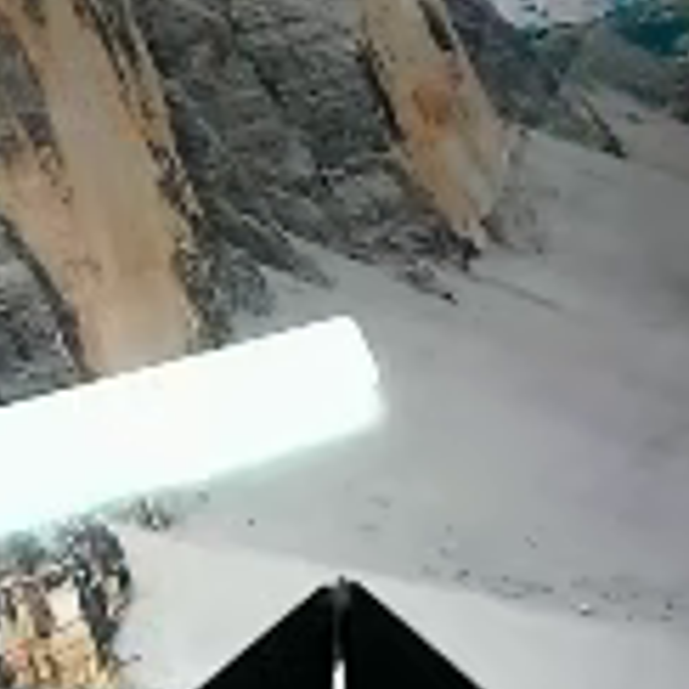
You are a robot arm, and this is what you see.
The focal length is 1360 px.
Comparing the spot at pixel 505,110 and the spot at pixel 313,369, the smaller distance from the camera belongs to the spot at pixel 313,369.
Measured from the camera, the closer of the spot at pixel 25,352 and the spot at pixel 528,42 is the spot at pixel 25,352.
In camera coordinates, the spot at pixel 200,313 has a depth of 717mm.
